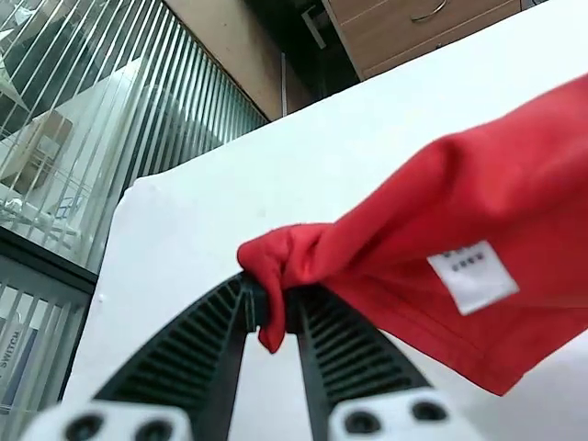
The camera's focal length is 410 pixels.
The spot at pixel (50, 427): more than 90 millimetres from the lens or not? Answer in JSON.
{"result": false}
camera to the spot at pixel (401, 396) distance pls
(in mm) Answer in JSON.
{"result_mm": 77}
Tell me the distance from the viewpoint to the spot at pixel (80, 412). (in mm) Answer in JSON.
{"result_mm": 73}
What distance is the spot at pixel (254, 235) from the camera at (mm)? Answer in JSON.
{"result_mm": 502}
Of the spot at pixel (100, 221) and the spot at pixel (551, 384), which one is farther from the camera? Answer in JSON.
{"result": "spot at pixel (100, 221)"}
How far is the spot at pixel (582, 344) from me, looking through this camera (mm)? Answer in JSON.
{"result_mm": 292}
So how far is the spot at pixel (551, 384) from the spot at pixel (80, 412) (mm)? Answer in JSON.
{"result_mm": 317}
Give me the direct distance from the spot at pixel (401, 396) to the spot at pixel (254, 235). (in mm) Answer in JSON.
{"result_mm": 430}
